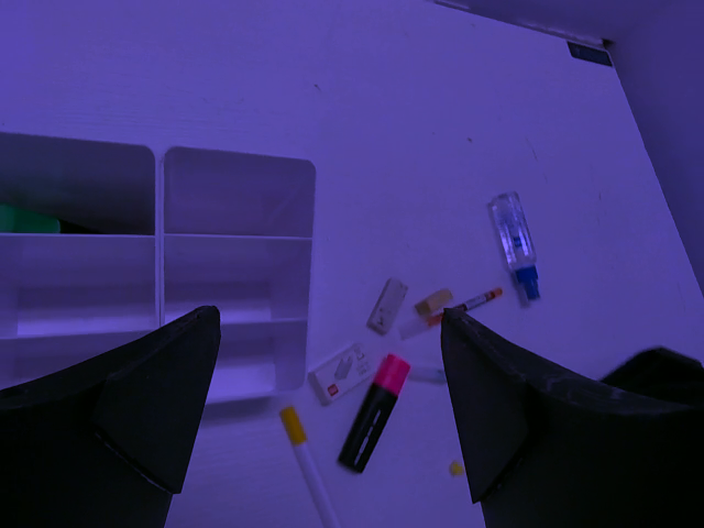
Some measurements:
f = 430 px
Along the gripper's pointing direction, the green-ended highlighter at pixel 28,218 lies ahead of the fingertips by 0.11 m.
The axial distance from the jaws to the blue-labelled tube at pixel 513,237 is 0.26 m.
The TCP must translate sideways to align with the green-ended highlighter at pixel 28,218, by 0.19 m left.
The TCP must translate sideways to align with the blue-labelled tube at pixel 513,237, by 0.20 m right.
